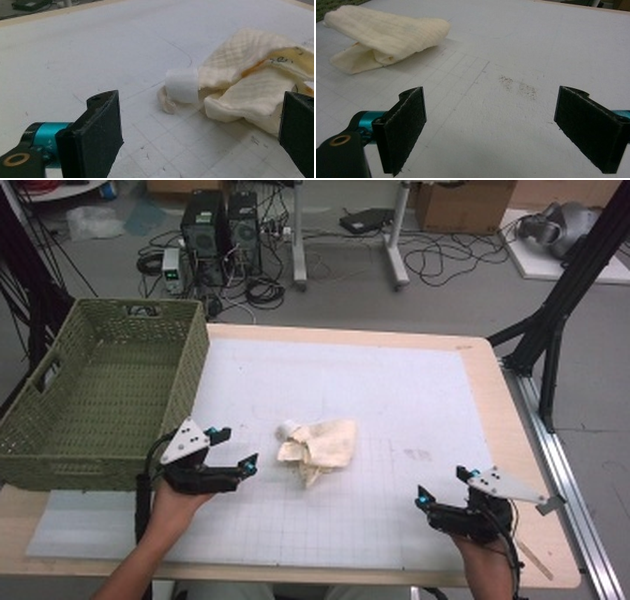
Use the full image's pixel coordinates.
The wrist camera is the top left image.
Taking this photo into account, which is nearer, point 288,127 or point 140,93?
point 288,127

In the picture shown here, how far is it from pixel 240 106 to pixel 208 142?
41 mm

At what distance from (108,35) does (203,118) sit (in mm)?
191

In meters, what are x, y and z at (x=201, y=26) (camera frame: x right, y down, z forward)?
(0.071, -0.101, 0.370)

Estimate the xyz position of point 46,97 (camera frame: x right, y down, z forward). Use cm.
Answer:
(-10.4, 0.8, 23.0)

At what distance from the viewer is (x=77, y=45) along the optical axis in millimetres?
307

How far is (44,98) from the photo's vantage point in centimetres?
22.9

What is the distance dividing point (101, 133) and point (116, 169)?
0.323ft

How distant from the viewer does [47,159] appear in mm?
76

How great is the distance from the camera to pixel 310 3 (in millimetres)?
2414

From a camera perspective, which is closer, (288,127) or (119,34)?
(288,127)

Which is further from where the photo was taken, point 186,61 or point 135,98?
point 186,61

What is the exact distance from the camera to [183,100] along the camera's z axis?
0.722 ft

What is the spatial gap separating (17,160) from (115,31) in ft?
0.964

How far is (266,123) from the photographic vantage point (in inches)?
7.41

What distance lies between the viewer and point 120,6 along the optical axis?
42.0 centimetres

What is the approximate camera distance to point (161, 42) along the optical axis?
0.321 metres
